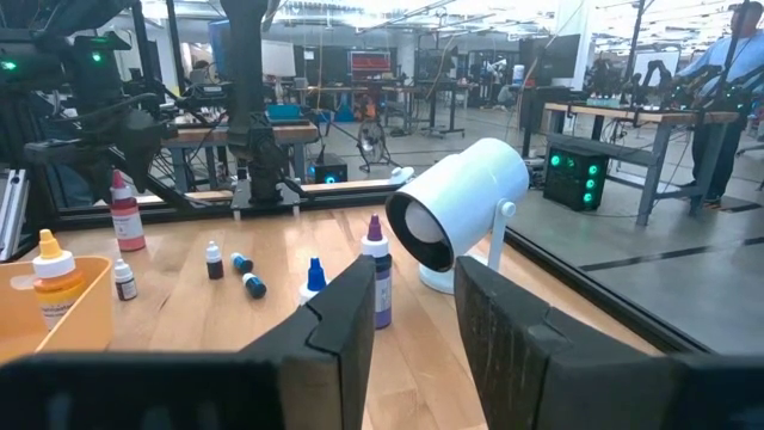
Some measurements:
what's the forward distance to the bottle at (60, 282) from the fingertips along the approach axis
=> about 18.0 centimeters
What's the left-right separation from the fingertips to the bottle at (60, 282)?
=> 27.8 centimeters to the left
